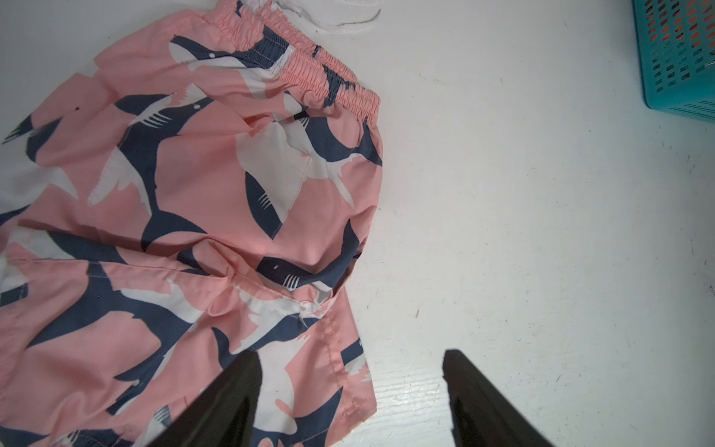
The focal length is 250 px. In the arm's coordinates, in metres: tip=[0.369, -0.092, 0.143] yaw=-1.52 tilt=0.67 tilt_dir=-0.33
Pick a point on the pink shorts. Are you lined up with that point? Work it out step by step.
Pink shorts: at (192, 171)
Spot straight below the gripper: (315, 307)
Gap right in the picture ≈ -0.088 m
Gap up in the picture ≈ 0.093 m
Picture right, in the arm's axes = (cos(yaw), sin(yaw)) = (cos(-1.52), sin(-1.52)) = (0.051, -0.999)
Picture up, in the arm's axes = (-sin(yaw), cos(yaw)) = (0.999, 0.051)
Move = gap right × picture right + gap up × picture up = -0.088 × (0.051, -0.999) + 0.093 × (0.999, 0.051) = (0.088, 0.093) m
Target = tip + move = (0.369, -0.092) + (0.088, 0.093) = (0.457, 0.001) m
Length of the move = √(0.088² + 0.093²) = 0.128 m
Lined up (within 0.02 m)? 0.128 ≥ 0.02, so no
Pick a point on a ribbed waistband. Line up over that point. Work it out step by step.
Ribbed waistband: at (276, 48)
Spot straight below the gripper: (315, 307)
Gap right in the picture ≈ -0.036 m
Gap up in the picture ≈ 0.185 m
Picture right, in the arm's axes = (cos(yaw), sin(yaw)) = (cos(-1.52), sin(-1.52)) = (0.051, -0.999)
Picture up, in the arm's axes = (-sin(yaw), cos(yaw)) = (0.999, 0.051)
Move = gap right × picture right + gap up × picture up = -0.036 × (0.051, -0.999) + 0.185 × (0.999, 0.051) = (0.183, 0.045) m
Target = tip + move = (0.369, -0.092) + (0.183, 0.045) = (0.552, -0.047) m
Length of the move = √(0.183² + 0.045²) = 0.188 m
Lined up to begin with (within 0.02 m)? 0.188 ≥ 0.02, so no
